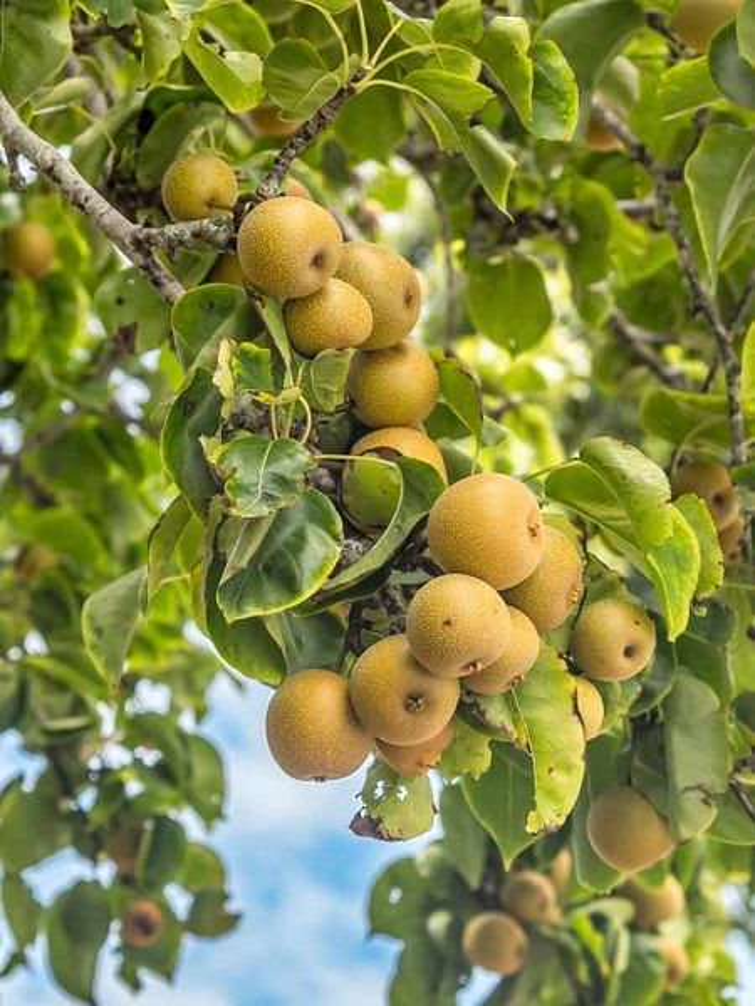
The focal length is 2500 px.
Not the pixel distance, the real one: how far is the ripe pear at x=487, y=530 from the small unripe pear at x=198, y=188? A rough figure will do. 0.4 m.
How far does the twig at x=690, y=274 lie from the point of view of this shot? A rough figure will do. 2.0 m.
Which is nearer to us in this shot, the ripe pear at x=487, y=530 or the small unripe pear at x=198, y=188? The ripe pear.
